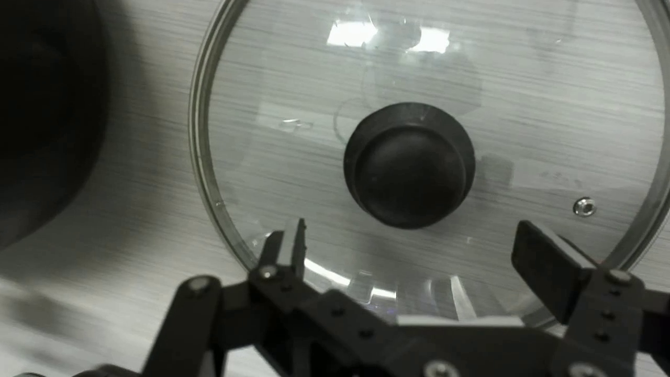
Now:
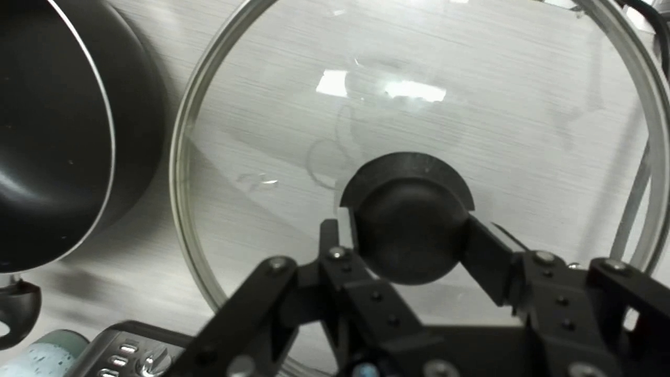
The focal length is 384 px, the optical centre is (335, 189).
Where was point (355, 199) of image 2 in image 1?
moved
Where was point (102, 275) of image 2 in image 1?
[66, 301]
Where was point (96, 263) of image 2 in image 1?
[57, 284]
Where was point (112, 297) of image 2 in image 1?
[82, 332]
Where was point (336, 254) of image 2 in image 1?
on the gripper
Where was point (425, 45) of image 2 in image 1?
out of view
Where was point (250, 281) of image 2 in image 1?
on the gripper
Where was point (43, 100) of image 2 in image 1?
out of view
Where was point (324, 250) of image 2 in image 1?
on the gripper
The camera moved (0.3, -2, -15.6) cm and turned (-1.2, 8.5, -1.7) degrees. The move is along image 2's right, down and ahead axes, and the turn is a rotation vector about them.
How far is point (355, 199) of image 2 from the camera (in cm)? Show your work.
Same point in image 1: it moved, so can't triangulate
Depth by eye ≈ 16.2 cm
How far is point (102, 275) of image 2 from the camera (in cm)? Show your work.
Same point in image 1: (66, 301)
Lens distortion: small
With the camera's turn undone = (66, 301) rotated by (1.2, -8.5, 1.7) degrees = (-31, 296)
Parallax in x = -31 - 102 = -133 px
Pixels from centre = -31 - 335 = -366 px
Depth = (focal length × move right - pixels from centre × move ahead) / parallax = (384 × 0.3 - (-366) × (-15.6)) / (-133) = (115.2 - 5709.6) / (-133) = -5594.4 / (-133) = 42.1 cm
